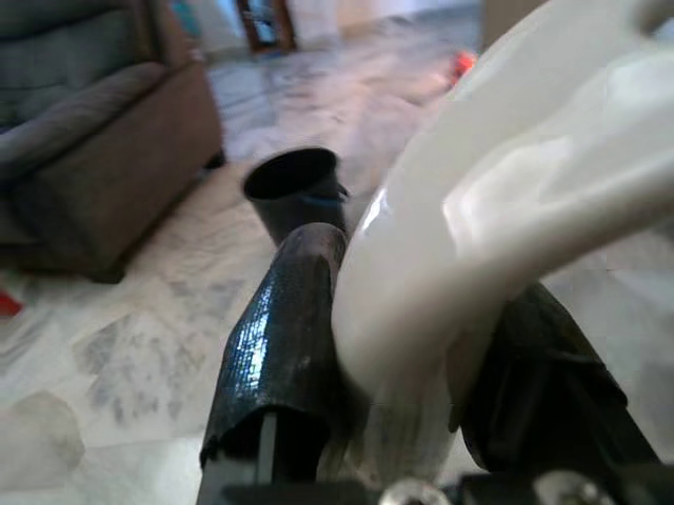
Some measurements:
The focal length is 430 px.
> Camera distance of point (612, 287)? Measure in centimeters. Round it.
95 cm
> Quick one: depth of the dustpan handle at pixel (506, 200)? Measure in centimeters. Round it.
6 cm
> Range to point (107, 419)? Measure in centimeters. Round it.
102 cm
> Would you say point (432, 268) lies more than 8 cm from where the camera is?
no
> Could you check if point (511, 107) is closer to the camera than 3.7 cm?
no
